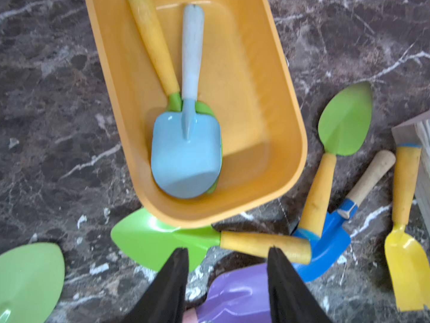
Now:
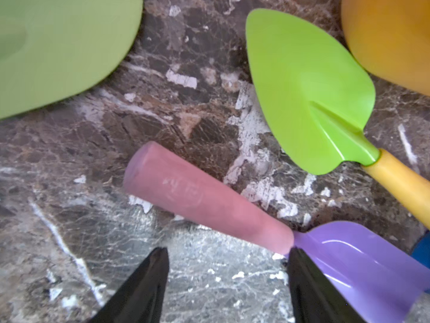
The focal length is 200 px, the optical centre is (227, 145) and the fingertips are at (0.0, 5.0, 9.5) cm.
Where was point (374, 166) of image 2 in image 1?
[221, 244]
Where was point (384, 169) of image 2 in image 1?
[227, 243]
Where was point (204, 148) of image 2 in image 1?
[128, 294]
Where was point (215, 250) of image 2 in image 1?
out of view
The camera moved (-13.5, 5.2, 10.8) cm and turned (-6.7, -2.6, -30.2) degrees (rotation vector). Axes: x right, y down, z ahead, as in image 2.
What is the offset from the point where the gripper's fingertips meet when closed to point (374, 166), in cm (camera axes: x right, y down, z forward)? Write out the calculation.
Same point in image 1: (221, 244)
Lens distortion: small
Corrected for the turn = (221, 244) rotated by (6.7, 2.6, 30.2) degrees = (189, 204)
Shift in x = 189 − 374 = -185 px
Pixels from centre = 189 − 227 = -38 px
Depth = (focal length × move right − pixels from centre × move ahead) / shift = (200 × (-13.5) − (-38) × 10.8) / (-185) = (-2700 − (-410.4)) / (-185) = -2289.6 / (-185) = 12.4 cm
Right of the camera = (x − centre x) × depth / focal length = (374 − 227) × 12.4 / 200 = 9.1 cm
Down from the camera = (y − centre y) × depth / focal length = (166 − 145) × 12.4 / 200 = 1.3 cm
From the fingertips = (right, down, depth) − fingertips = (9.1, 1.3, 12.4) − (0.0, 5.0, 9.5) = (9.1, -3.7, 2.9) cm
Is that point where the fingertips would close? no
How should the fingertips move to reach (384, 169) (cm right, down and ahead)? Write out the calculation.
Same point in image 1: (227, 243)
Lens distortion: small
Corrected for the turn = (227, 243) rotated by (6.7, 2.6, 30.2) degrees = (194, 206)
Shift in x = 194 − 384 = -190 px
Pixels from centre = 194 − 227 = -33 px
Depth = (focal length × move right − pixels from centre × move ahead) / shift = (200 × (-13.5) − (-33) × 10.8) / (-190) = (-2700 − (-356.4)) / (-190) = -2343.6 / (-190) = 12.3 cm
Right of the camera = (x − centre x) × depth / focal length = (384 − 227) × 12.3 / 200 = 9.7 cm
Down from the camera = (y − centre y) × depth / focal length = (169 − 145) × 12.3 / 200 = 1.5 cm
From the fingertips = (right, down, depth) − fingertips = (9.7, 1.5, 12.3) − (0.0, 5.0, 9.5) = (9.7, -3.5, 2.8) cm
Is that point where the fingertips would close? no
